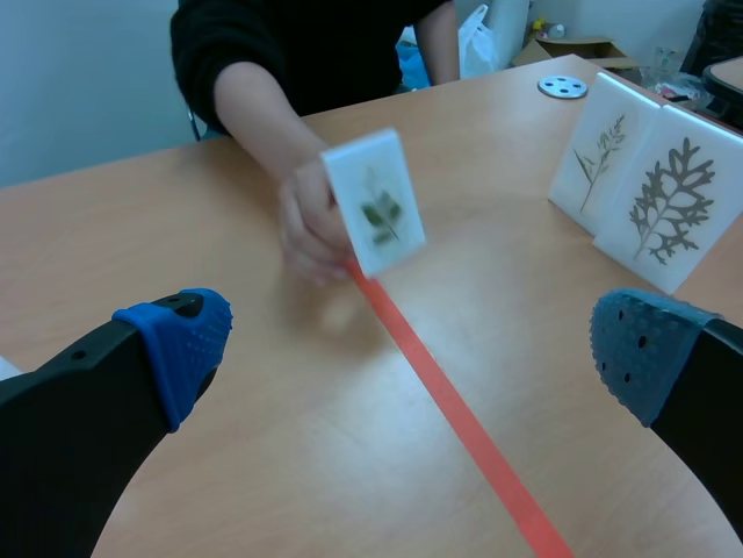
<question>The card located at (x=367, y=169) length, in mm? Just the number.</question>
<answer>95</answer>
